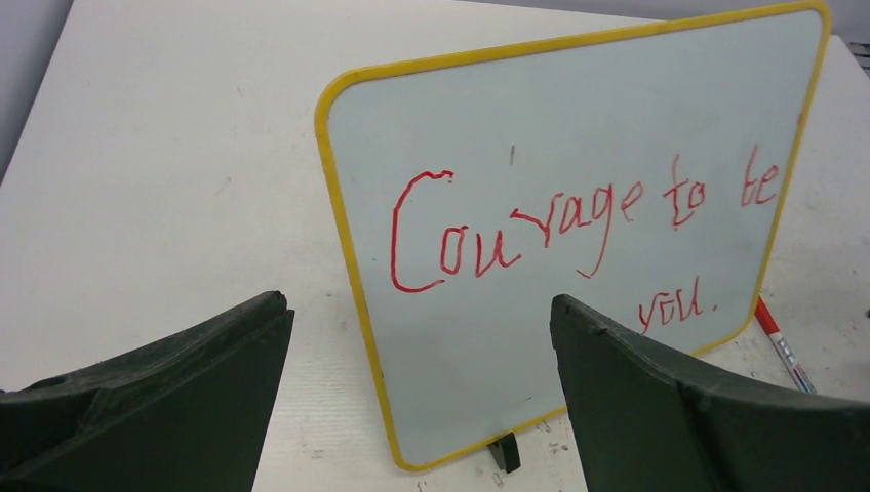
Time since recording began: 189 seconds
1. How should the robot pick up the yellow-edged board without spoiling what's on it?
Grip it by its yellow border and avoid rubbing the lettering on its face.
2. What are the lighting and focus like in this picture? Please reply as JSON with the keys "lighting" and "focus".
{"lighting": "bright", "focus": "mostly sharp"}
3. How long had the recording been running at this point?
The recording had been running for 189 seconds.
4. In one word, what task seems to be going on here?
Writing
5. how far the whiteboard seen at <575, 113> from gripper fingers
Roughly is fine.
0.16 metres, roughly.
